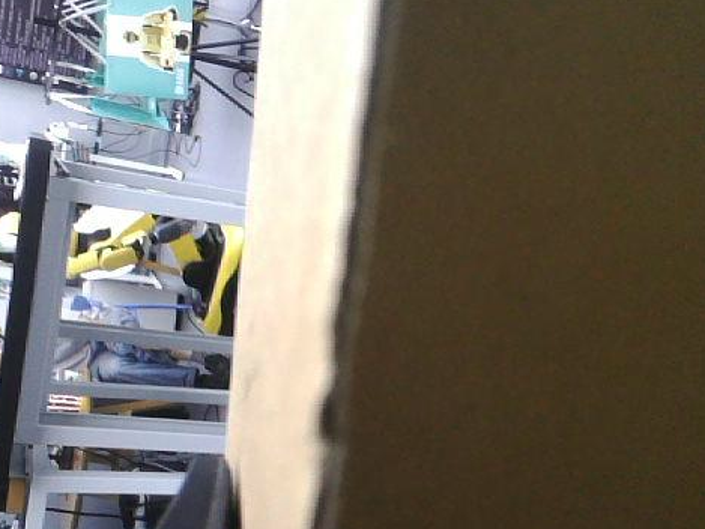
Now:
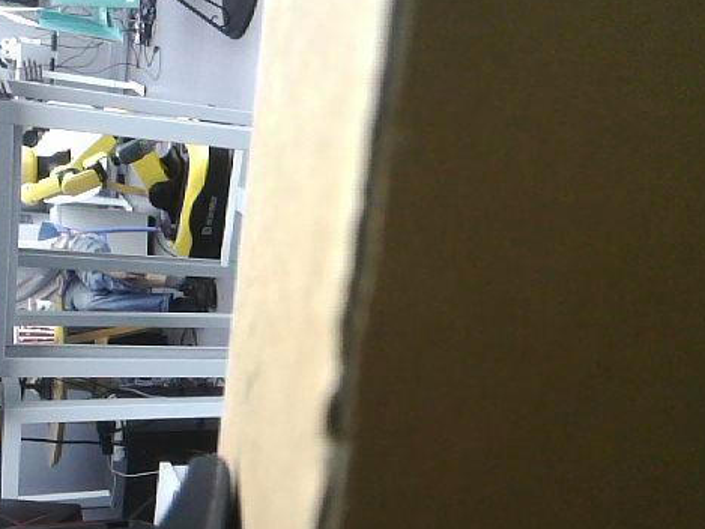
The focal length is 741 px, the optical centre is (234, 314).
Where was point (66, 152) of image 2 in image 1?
[107, 230]
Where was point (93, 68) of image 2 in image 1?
[135, 153]
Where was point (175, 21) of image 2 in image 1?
[218, 113]
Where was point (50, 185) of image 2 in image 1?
[88, 260]
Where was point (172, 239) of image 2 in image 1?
[201, 317]
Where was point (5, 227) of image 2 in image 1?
[50, 297]
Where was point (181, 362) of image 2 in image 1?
[203, 438]
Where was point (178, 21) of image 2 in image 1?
[221, 114]
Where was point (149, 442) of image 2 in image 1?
hidden
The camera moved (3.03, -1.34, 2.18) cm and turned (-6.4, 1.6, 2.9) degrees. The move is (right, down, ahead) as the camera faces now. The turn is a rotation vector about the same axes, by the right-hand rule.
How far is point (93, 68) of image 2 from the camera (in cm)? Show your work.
Same point in image 1: (135, 153)
Lens distortion: small
Corrected for the turn = (135, 153) rotated by (6.4, -1.6, -2.9) degrees = (100, 69)
Parallax in x = 100 − 93 = 7 px, too small to triangulate
Estimated depth ≈ 489.6 cm
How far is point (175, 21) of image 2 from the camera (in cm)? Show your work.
Same point in image 1: (218, 113)
Lens distortion: small
Corrected for the turn = (218, 113) rotated by (6.4, -1.6, -2.9) degrees = (184, 22)
Parallax in x = 184 − 175 = 9 px, too small to triangulate
Estimated depth ≈ 407.3 cm
